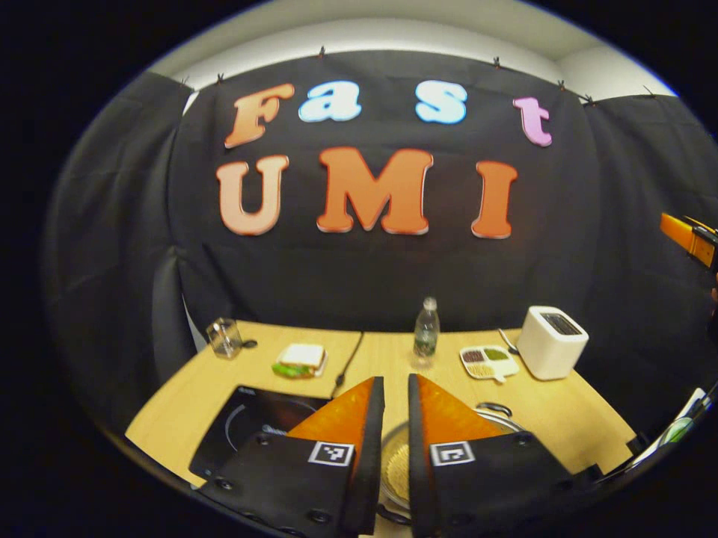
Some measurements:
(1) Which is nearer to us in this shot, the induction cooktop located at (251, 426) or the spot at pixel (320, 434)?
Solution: the spot at pixel (320, 434)
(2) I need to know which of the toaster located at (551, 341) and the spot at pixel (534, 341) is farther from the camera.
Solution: the spot at pixel (534, 341)
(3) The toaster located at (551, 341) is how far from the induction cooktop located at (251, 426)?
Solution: approximately 618 mm
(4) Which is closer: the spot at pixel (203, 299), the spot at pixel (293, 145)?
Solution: the spot at pixel (293, 145)
